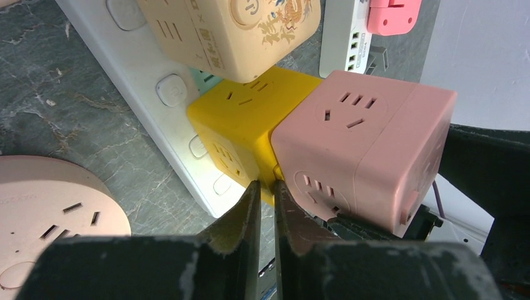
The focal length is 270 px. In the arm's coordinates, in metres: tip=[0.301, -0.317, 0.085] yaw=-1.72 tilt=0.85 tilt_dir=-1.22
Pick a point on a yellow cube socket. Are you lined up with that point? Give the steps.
Yellow cube socket: at (241, 125)
Spot straight below the gripper: (239, 168)
Error right in the picture ≈ -0.007 m
Error up in the picture ≈ 0.035 m
Picture right, in the arm's axes = (cos(yaw), sin(yaw)) = (cos(-1.72), sin(-1.72)) = (-0.149, -0.989)
Picture up, in the arm's axes = (-sin(yaw), cos(yaw)) = (0.989, -0.149)
Move = error right * picture right + error up * picture up = -0.007 * (-0.149, -0.989) + 0.035 * (0.989, -0.149) = (0.036, 0.002) m
Goal = tip + move = (0.301, -0.317) + (0.036, 0.002) = (0.337, -0.315) m
Distance to move = sqrt(0.036^2 + 0.002^2) = 0.036 m
Lined up (within 0.02 m)? 0.036 >= 0.02, so no
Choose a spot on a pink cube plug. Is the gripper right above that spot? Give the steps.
Pink cube plug: at (369, 150)
Spot straight below the gripper: (239, 168)
Error right in the picture ≈ 0.008 m
Error up in the picture ≈ 0.038 m
Picture right, in the arm's axes = (cos(yaw), sin(yaw)) = (cos(-1.72), sin(-1.72)) = (-0.149, -0.989)
Picture up, in the arm's axes = (-sin(yaw), cos(yaw)) = (0.989, -0.149)
Move = error right * picture right + error up * picture up = 0.008 * (-0.149, -0.989) + 0.038 * (0.989, -0.149) = (0.036, -0.014) m
Goal = tip + move = (0.301, -0.317) + (0.036, -0.014) = (0.337, -0.331) m
Distance to move = sqrt(0.036^2 + (-0.014)^2) = 0.039 m
Lined up (within 0.02 m)? 0.039 >= 0.02, so no
